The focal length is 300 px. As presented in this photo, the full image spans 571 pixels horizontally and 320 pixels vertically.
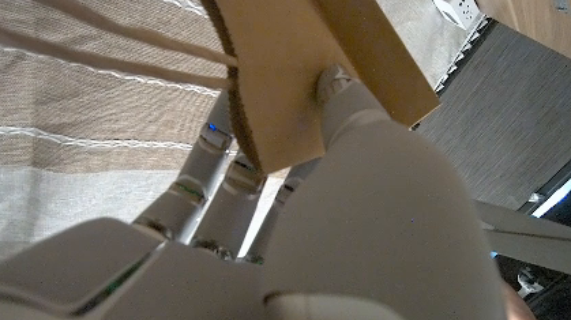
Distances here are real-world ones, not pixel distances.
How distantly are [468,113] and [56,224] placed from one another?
213.5 cm

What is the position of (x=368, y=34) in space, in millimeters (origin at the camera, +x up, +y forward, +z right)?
(58, 157, 43)

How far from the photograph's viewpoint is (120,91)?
17.82 inches

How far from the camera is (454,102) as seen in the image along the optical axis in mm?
1982

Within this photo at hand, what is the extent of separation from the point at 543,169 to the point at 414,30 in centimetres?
152.5

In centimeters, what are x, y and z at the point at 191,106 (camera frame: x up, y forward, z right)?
(8.0, 52.8, -15.6)

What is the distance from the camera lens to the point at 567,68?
1633 mm

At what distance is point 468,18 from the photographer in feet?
2.432

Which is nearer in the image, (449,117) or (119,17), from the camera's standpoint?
(119,17)

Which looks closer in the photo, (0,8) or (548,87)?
(0,8)

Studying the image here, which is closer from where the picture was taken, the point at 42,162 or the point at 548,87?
the point at 42,162

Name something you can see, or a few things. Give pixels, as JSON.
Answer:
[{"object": "bag", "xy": [300, 46]}]

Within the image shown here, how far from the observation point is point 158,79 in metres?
0.473

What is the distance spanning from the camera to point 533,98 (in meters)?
1.718

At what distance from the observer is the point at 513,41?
179.8cm

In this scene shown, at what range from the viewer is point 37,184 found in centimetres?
46.6

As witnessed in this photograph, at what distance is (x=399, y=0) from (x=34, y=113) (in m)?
0.670

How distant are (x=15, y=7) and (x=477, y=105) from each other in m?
2.165
